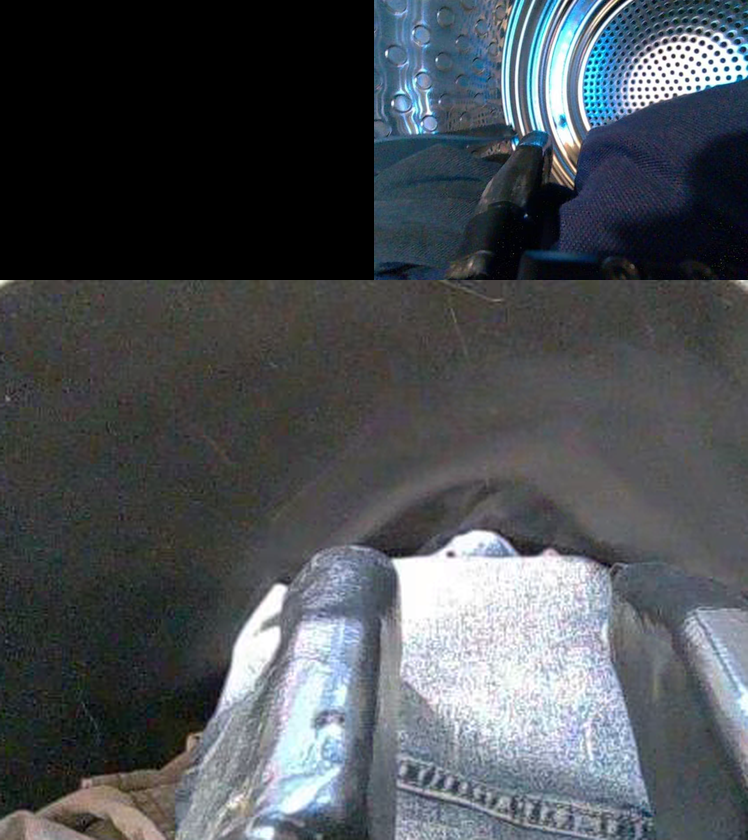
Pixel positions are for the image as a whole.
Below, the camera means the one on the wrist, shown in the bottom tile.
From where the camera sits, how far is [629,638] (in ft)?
0.30

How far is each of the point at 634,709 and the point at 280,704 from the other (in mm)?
51

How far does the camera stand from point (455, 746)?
0.24 metres

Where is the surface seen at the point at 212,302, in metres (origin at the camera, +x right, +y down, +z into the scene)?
(-0.045, -0.072, 0.201)

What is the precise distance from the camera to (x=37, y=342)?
204 millimetres

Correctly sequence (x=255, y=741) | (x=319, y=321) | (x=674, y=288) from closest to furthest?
(x=255, y=741)
(x=674, y=288)
(x=319, y=321)

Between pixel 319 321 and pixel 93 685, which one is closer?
pixel 319 321

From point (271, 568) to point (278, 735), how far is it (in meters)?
0.24

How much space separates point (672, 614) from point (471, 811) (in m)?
0.17

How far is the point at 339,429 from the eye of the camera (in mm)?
251

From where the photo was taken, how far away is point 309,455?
0.862ft

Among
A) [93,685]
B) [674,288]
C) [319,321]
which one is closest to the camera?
[674,288]

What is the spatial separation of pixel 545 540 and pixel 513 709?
0.06 m

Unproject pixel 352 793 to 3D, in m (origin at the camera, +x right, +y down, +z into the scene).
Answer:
(-0.002, 0.019, 0.060)

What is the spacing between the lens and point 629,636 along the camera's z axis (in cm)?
9.2

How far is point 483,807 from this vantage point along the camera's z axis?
0.754 feet

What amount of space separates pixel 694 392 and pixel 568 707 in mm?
117

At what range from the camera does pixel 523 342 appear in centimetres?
18.6

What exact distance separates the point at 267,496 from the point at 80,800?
121mm

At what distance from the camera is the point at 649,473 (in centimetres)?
20.1

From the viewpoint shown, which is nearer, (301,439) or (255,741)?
(255,741)

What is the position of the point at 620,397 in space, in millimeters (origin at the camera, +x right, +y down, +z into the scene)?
(63, -42, 179)

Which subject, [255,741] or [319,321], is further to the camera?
[319,321]
